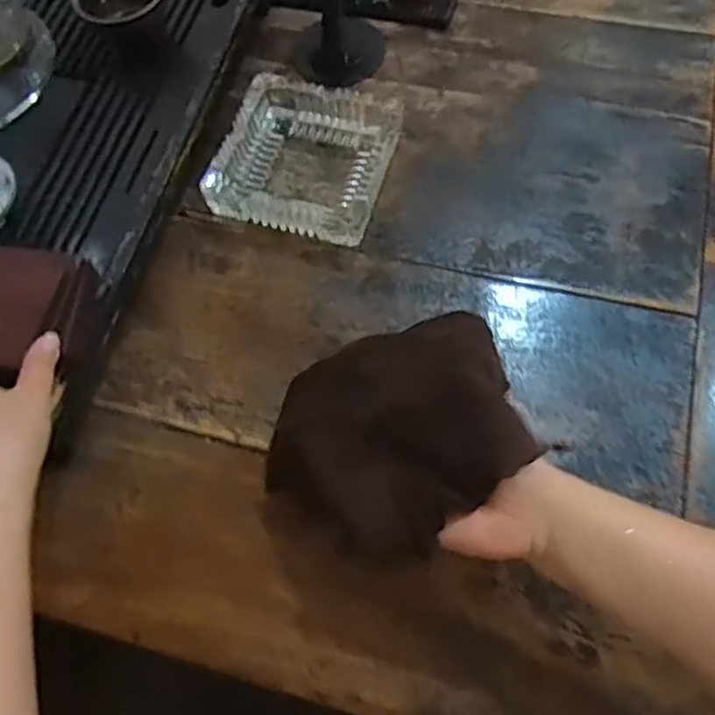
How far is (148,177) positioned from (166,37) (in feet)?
0.540

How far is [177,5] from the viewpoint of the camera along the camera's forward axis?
2.315 ft

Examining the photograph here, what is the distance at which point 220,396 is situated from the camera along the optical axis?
0.571 metres

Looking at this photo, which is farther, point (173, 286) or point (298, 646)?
point (173, 286)

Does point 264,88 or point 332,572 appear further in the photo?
point 264,88

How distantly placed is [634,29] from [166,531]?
67.1 centimetres

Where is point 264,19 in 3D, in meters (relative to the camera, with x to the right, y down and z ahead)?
(-0.103, -0.372, 0.754)

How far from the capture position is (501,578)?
1.628 feet

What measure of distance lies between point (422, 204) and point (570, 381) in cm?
21.1

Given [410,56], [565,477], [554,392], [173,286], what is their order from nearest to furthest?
[565,477], [554,392], [173,286], [410,56]

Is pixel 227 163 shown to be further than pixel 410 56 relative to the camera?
No

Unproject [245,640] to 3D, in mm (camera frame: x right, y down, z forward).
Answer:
(-79, 201, 487)

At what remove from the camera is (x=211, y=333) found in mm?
598

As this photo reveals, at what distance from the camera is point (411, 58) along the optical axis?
0.715 metres

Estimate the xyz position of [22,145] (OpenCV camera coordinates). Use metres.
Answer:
(-0.318, -0.202, 0.650)

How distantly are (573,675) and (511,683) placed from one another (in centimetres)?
4.3

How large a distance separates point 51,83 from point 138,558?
1.542ft

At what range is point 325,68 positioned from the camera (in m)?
0.712

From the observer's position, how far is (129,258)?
1.914 ft

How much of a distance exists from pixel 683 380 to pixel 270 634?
374 millimetres

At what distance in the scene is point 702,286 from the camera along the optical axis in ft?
1.907

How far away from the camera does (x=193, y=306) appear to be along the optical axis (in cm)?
61.2

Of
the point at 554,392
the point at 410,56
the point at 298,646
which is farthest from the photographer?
the point at 410,56
